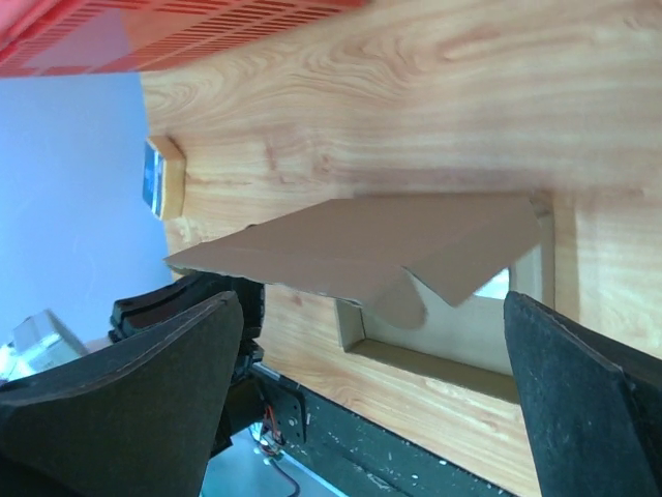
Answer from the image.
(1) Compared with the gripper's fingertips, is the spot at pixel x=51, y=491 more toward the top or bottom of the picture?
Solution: bottom
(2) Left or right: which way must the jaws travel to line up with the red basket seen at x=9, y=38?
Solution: left
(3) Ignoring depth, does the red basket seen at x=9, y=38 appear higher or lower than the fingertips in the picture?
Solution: higher
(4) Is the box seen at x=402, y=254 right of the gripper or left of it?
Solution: right
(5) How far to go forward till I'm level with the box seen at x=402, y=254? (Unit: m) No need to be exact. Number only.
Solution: 0.05
